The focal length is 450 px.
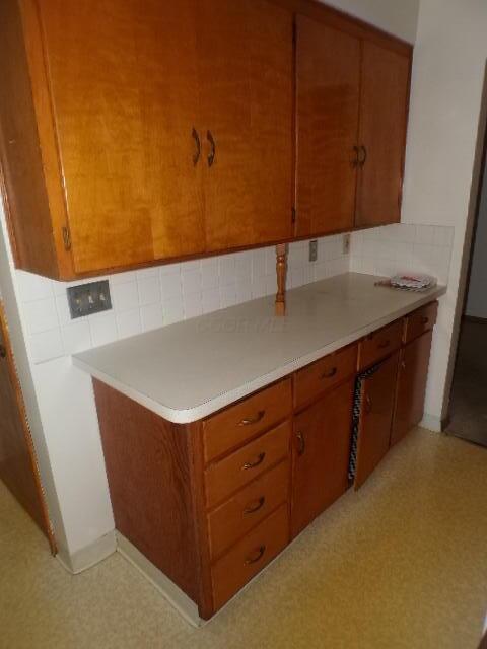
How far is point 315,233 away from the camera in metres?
1.94

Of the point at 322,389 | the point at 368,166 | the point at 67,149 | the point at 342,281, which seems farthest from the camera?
the point at 342,281

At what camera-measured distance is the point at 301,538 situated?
6.36ft

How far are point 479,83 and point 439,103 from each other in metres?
0.19

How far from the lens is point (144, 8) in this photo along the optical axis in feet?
3.92

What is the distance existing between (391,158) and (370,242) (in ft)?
1.73

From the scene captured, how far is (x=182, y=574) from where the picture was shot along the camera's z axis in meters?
1.56

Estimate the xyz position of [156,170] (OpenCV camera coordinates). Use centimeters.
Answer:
(-26, -45, 132)

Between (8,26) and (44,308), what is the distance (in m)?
0.79

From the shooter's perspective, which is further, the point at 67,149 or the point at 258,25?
the point at 258,25

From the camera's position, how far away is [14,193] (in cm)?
130

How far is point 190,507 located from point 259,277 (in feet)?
3.89

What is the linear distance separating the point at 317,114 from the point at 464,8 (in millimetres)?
1014

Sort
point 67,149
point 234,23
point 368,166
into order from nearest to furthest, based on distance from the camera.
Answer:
point 67,149 < point 234,23 < point 368,166

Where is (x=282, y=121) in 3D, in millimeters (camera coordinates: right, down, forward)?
(144, -752, 1650)

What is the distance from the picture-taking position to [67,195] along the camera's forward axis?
1.16m

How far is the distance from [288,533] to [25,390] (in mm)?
1144

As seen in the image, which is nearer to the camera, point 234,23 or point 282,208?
point 234,23

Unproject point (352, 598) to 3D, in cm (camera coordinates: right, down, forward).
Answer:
(41, 103, 167)

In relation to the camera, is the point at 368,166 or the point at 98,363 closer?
the point at 98,363

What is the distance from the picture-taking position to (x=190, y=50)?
1316mm

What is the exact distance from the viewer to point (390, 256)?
8.64ft

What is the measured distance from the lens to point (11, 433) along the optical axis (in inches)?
76.2
